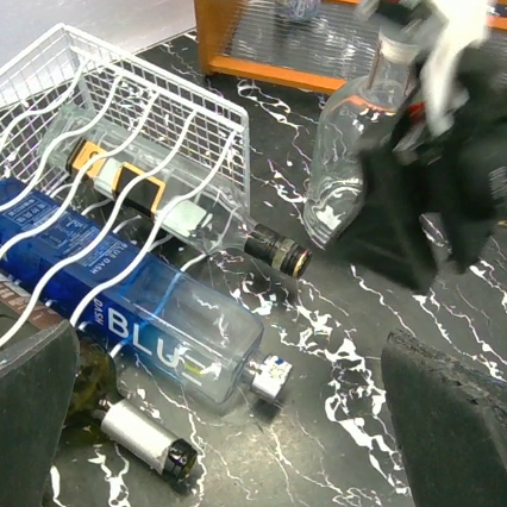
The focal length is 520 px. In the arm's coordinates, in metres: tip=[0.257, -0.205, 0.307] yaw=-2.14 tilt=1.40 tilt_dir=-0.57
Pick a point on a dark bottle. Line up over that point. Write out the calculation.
Dark bottle: at (137, 438)
Spot straight below the gripper: (231, 483)
Offset right in the image: about -0.067 m
Offset up in the image: about 0.023 m
Image right, in the arm's axes = (cos(yaw), sin(yaw)) = (cos(-2.14), sin(-2.14)) = (-0.539, -0.842)
Image up, in the arm's axes = (-sin(yaw), cos(yaw)) = (0.842, -0.539)
Move = offset right * image right + offset up * image up = -0.067 * (-0.539, -0.842) + 0.023 * (0.842, -0.539) = (0.055, 0.044) m
Goal = tip + move = (0.257, -0.205) + (0.055, 0.044) = (0.312, -0.161) m
Distance to move = sqrt(0.055^2 + 0.044^2) = 0.070 m
Lined up before moving (within 0.02 m)? 0.070 >= 0.02, so no
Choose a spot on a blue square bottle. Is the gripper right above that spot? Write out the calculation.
Blue square bottle: at (119, 310)
Spot straight below the gripper: (231, 483)
Offset right in the image: about -0.087 m
Offset up in the image: about 0.117 m
Image right, in the arm's axes = (cos(yaw), sin(yaw)) = (cos(-2.14), sin(-2.14)) = (-0.539, -0.842)
Image up, in the arm's axes = (-sin(yaw), cos(yaw)) = (0.842, -0.539)
Move = offset right * image right + offset up * image up = -0.087 * (-0.539, -0.842) + 0.117 * (0.842, -0.539) = (0.145, 0.010) m
Goal = tip + move = (0.257, -0.205) + (0.145, 0.010) = (0.402, -0.195) m
Distance to move = sqrt(0.145^2 + 0.010^2) = 0.145 m
Lined up (within 0.02 m)? 0.145 >= 0.02, so no
